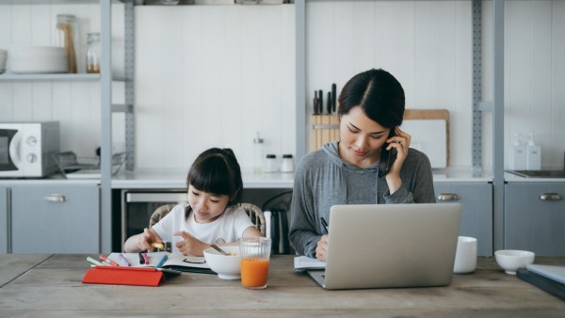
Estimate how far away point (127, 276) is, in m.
2.01
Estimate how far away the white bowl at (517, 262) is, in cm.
211.7
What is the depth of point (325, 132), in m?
4.05
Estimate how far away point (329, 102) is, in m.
4.07
